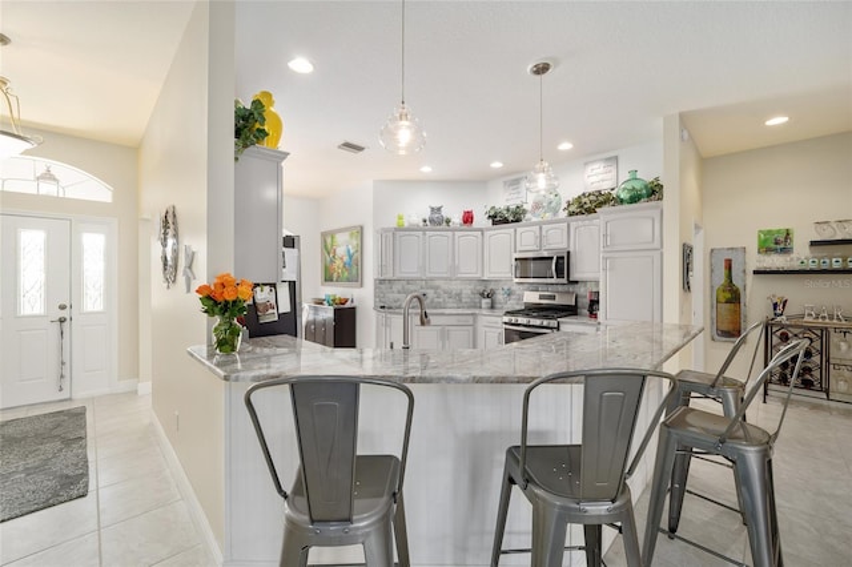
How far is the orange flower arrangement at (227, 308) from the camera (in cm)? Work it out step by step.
Edge pixels: (224, 272), (224, 354)
Actual size: about 37.1 cm
Size in the image = 354 - 272 = 82 px
Focal length: about 390 px
Distance = focal length * actual size / size in the image = 390 * 37.1 / 82 = 176.5 cm
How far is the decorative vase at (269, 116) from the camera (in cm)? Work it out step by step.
Edge pixels: (263, 90), (275, 149)
Actual size: about 37.3 cm
Size in the image = sqrt((275 - 263)^2 + (149 - 90)^2) = 60 px
Distance = focal length * actual size / size in the image = 390 * 37.3 / 60 = 242.4 cm
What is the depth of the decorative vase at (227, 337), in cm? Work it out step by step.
Edge pixels: (223, 318), (223, 354)
Actual size: about 16.5 cm
Size in the image = 354 - 318 = 36 px
Distance = focal length * actual size / size in the image = 390 * 16.5 / 36 = 178.8 cm
